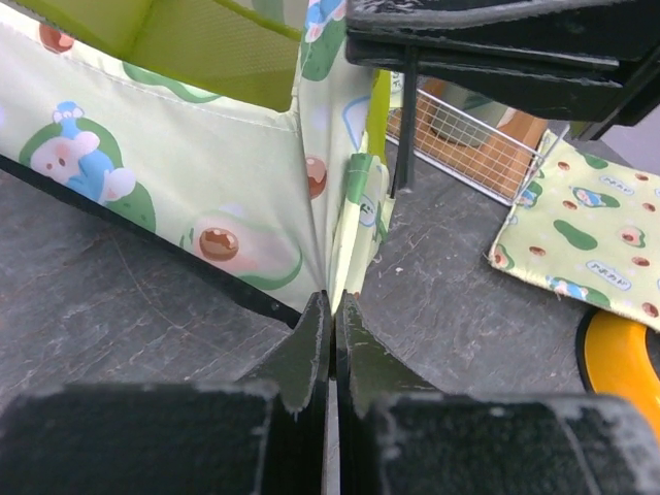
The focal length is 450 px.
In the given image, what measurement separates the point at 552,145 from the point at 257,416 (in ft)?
2.30

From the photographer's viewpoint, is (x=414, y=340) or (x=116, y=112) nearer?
(x=116, y=112)

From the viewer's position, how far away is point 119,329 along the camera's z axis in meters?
0.36

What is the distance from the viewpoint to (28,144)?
0.16 metres

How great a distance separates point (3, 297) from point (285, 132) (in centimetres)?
33.7

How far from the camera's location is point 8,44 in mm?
158

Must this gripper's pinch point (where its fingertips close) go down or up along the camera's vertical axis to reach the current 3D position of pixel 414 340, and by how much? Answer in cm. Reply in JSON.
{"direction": "down", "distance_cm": 6.8}

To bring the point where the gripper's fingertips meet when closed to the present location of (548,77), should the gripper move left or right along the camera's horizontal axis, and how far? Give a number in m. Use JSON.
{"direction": "right", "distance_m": 0.058}

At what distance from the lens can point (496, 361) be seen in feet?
1.38

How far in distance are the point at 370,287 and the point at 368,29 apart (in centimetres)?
34.1

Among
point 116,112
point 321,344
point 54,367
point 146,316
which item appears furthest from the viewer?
point 146,316

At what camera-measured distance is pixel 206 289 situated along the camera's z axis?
39.8 cm

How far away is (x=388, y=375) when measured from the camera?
8.1 cm

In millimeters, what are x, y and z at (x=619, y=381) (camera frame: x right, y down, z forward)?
(269, 124, 404)

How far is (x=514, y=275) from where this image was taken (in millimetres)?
491

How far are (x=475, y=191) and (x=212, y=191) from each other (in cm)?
47.8

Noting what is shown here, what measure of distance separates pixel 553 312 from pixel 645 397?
11.3 cm

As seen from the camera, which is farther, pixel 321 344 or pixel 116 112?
pixel 116 112

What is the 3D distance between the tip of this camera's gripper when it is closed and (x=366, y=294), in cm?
28.7

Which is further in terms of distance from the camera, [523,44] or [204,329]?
[204,329]

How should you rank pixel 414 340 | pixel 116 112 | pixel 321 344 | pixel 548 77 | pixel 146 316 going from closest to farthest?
pixel 321 344 → pixel 548 77 → pixel 116 112 → pixel 146 316 → pixel 414 340

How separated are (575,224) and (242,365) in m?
0.42

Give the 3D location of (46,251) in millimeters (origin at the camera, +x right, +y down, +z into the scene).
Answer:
(-244, 3, 387)

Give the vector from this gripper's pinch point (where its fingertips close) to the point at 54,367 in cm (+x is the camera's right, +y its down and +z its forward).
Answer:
(-20.6, 7.0, 18.2)

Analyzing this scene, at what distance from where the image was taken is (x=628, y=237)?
1.680ft

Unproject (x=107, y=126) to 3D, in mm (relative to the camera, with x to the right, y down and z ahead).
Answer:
(-77, -42, 155)

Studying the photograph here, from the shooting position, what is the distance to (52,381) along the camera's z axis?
1.070 feet
